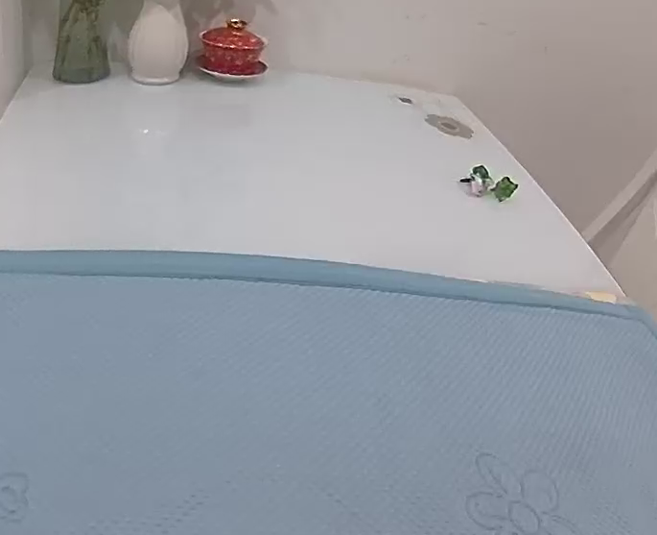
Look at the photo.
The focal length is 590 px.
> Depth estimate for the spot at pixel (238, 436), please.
approximately 37.1 cm
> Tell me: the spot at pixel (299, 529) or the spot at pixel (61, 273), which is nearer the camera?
the spot at pixel (299, 529)
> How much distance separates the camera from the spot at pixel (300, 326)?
approximately 46.9 cm
